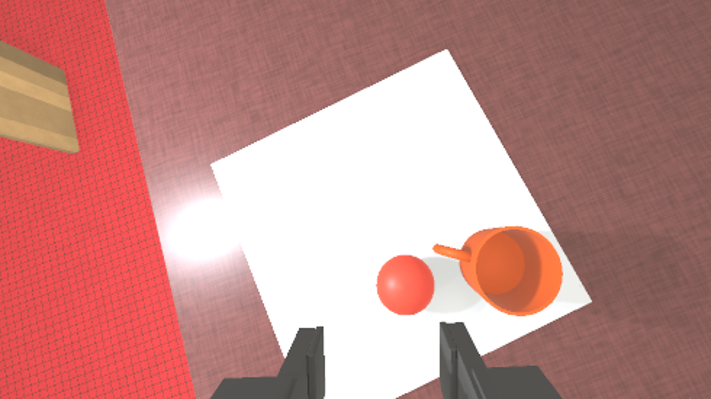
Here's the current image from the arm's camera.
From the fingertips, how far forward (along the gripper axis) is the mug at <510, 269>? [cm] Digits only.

30

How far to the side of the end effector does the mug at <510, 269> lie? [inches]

right by 6

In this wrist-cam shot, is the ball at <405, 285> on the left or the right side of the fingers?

right

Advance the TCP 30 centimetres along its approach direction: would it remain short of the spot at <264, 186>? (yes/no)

Yes

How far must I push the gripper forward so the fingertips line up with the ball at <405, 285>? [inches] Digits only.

10

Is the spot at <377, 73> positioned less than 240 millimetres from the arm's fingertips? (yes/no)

No

